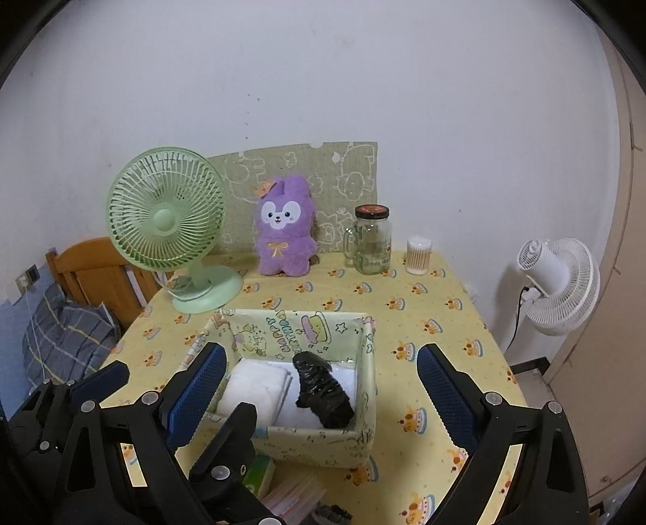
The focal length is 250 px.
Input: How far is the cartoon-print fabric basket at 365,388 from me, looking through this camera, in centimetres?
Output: approx. 20.0 cm
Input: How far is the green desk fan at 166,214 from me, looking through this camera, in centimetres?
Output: approx. 31.4 cm
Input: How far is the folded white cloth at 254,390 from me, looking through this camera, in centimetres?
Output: approx. 27.0 cm
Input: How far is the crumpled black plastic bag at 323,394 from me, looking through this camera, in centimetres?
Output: approx. 25.6 cm
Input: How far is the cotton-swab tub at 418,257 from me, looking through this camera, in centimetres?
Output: approx. 50.9 cm
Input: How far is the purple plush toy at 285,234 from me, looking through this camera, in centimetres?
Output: approx. 51.6 cm
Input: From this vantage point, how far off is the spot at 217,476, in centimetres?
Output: approx. 6.0 cm
